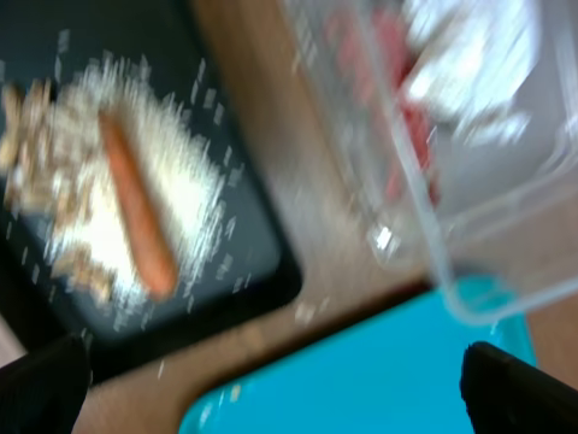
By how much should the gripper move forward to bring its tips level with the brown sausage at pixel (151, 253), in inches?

6 inches

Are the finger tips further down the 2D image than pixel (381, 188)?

Yes

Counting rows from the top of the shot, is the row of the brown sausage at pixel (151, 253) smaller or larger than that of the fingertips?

Smaller

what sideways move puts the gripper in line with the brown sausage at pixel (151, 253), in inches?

Left 3 inches

